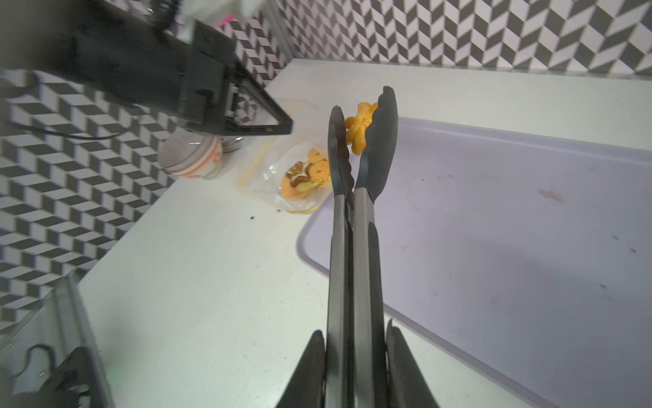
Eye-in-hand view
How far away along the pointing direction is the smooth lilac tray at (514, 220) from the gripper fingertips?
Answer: Along where the gripper points, the separation between its tips and the smooth lilac tray at (514, 220) is 0.164m.
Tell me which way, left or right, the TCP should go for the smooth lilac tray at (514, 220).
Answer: Aligning the TCP with the smooth lilac tray at (514, 220) requires a shift to the right.
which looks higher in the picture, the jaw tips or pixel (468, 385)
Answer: The jaw tips are higher in the picture.
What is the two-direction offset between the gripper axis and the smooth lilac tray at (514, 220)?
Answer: To line the gripper up with the smooth lilac tray at (514, 220) in its own frame, it should move 0.199m to the right and 0.036m down.
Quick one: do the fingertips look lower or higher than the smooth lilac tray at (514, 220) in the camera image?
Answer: The fingertips are lower in the camera image.
